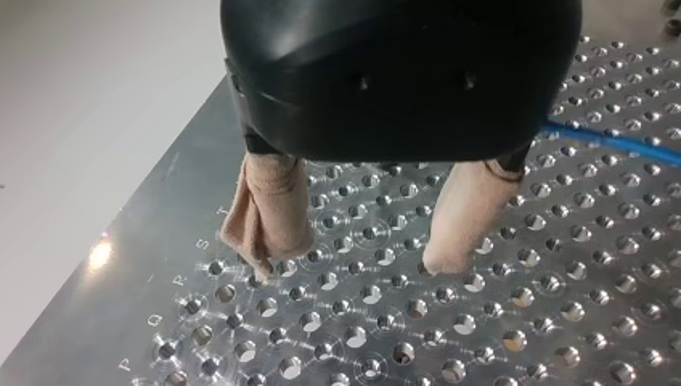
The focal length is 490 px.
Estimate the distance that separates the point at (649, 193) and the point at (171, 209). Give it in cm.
About 23.2 centimeters
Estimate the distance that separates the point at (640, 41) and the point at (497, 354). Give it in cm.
About 23.2 centimeters
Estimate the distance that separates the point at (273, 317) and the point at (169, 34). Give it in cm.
About 23.1 centimeters
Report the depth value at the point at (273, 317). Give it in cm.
About 20.6 centimeters
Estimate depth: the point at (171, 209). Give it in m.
About 0.242 meters
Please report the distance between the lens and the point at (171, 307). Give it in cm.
About 21.0 centimeters
